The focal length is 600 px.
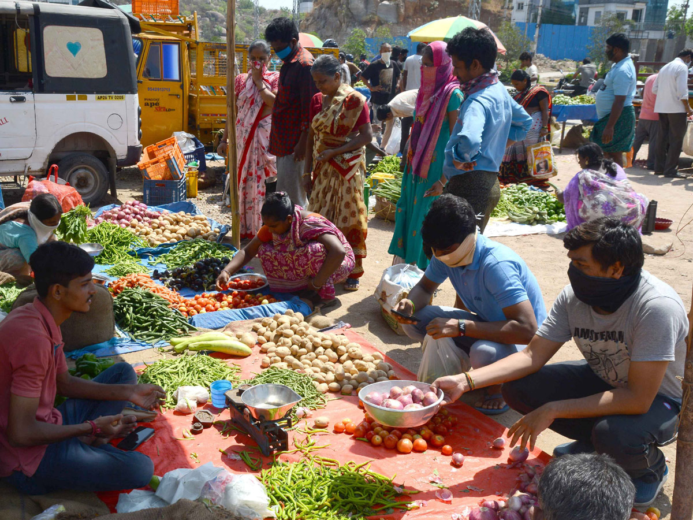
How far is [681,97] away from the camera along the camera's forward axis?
10336mm

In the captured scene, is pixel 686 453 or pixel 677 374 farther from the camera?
pixel 677 374

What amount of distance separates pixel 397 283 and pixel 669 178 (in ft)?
27.9

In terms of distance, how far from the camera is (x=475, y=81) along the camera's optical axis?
433cm

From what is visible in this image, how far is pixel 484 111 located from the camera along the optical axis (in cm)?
419

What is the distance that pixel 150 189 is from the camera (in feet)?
26.3

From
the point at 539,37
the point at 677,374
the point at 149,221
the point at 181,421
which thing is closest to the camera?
the point at 677,374

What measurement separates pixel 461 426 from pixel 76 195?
191 inches

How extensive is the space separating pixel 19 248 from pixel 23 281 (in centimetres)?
28

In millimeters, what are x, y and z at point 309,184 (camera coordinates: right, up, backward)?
(-367, 742, -5934)

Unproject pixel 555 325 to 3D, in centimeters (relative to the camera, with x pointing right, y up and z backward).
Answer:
(101, -32, -292)

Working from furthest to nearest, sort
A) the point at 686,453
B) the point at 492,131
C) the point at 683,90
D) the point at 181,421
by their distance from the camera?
the point at 683,90, the point at 492,131, the point at 181,421, the point at 686,453

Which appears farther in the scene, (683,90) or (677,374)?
(683,90)

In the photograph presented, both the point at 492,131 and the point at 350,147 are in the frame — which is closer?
the point at 492,131

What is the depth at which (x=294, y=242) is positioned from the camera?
193 inches

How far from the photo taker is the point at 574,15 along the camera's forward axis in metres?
52.1

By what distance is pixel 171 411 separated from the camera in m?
3.47

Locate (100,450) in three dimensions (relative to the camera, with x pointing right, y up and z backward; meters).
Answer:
(-1.07, -0.83, -2.62)

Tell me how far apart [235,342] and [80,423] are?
1.42m

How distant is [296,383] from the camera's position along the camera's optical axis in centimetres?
370

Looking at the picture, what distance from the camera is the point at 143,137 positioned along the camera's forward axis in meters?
10.5

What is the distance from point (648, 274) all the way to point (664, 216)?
6345 millimetres

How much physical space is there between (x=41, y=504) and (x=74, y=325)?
182cm
